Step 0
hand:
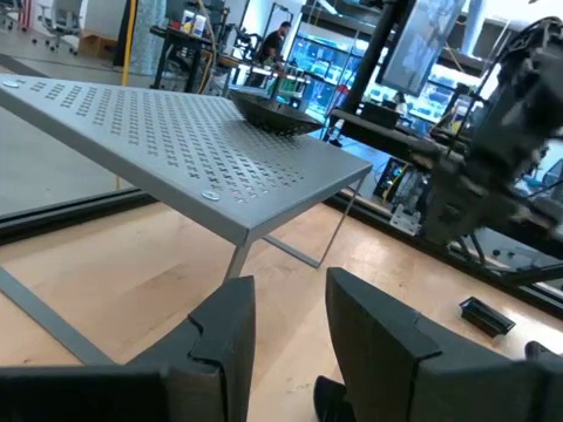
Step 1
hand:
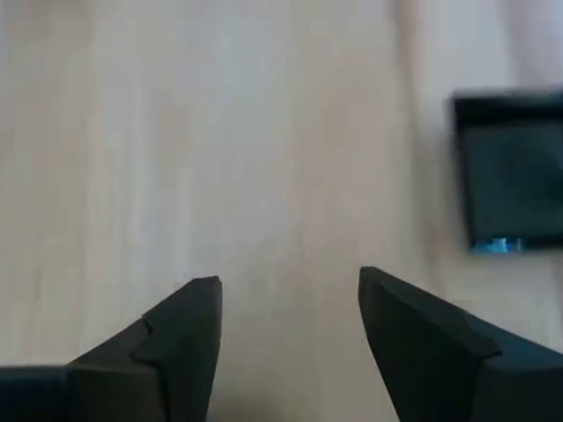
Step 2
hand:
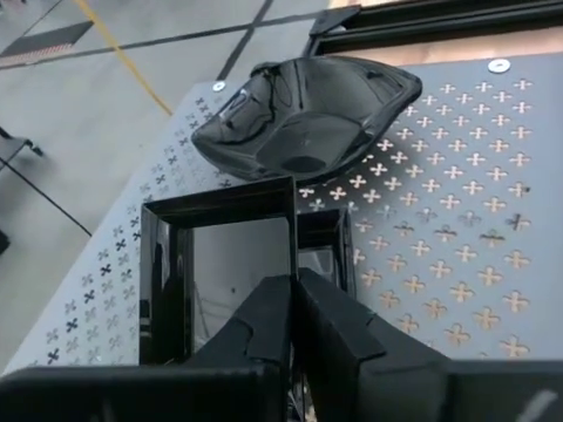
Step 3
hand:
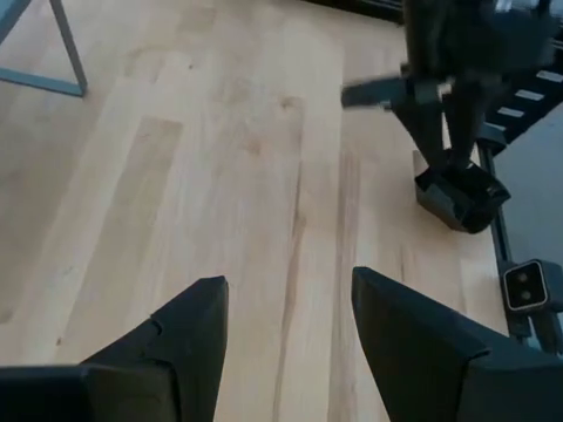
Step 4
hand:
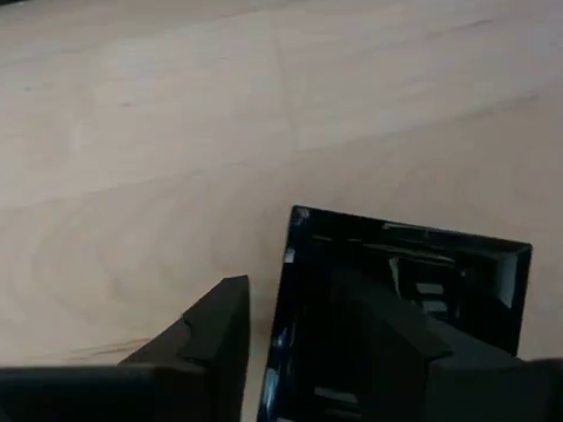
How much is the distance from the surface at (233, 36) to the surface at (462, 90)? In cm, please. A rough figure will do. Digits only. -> 6
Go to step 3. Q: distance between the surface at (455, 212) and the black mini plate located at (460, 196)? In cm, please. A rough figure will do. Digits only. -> 2
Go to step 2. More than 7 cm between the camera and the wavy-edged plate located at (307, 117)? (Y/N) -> Y
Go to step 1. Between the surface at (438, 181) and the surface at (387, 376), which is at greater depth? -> surface at (438, 181)
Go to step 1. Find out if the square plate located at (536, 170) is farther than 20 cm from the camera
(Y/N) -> N
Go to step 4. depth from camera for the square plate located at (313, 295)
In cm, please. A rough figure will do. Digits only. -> 9
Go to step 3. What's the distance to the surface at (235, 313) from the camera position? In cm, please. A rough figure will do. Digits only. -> 34
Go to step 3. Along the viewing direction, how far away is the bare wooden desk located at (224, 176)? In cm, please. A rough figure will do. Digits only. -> 41
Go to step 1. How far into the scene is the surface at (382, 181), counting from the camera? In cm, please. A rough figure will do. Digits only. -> 16
